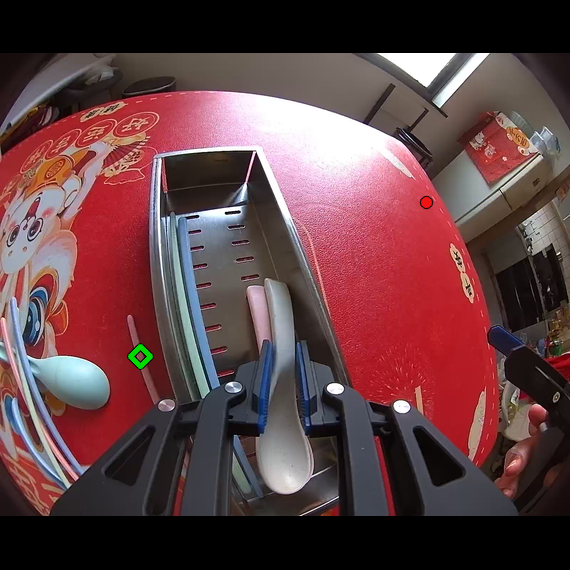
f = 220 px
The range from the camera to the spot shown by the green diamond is 4.7 in.
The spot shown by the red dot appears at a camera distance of 13.0 in.
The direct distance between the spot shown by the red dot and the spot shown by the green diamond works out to 18.7 in.
